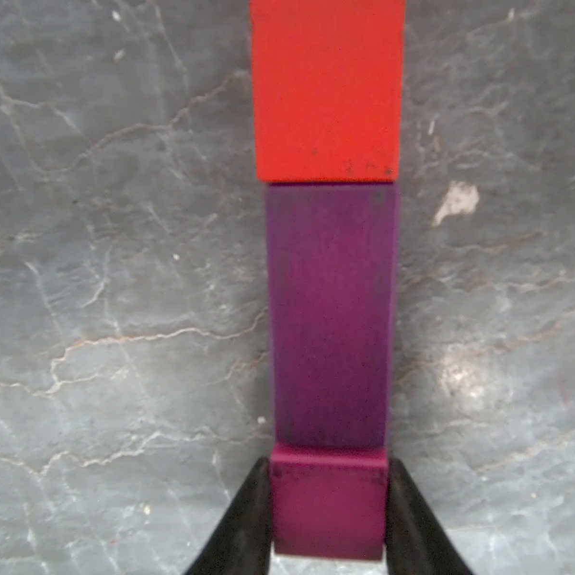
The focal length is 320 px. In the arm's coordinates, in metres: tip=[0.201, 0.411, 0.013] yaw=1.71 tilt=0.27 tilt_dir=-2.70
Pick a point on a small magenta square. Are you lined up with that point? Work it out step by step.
Small magenta square: pixel (328, 491)
Where the gripper would land: (338, 472)
Offset right in the image ≈ -0.001 m
Offset up in the image ≈ 0.007 m, after correcting for the viewing angle (in raw pixels, the point is below the landing spot)
Image right, in the arm's axes = (cos(yaw), sin(yaw)) = (cos(1.71), sin(1.71)) = (-0.139, 0.990)
Image up, in the arm's axes = (-sin(yaw), cos(yaw)) = (-0.990, -0.139)
Move = offset right · image right + offset up · image up = -0.001 · (-0.139, 0.990) + 0.007 · (-0.990, -0.139) = (-0.007, -0.002) m
New position = tip + move = (0.201, 0.411) + (-0.007, -0.002) = (0.194, 0.409) m
Distance to move = √((-0.007)² + (-0.002)²) = 0.007 m
Lined up (within 0.02 m)? 0.007 < 0.02, so yes
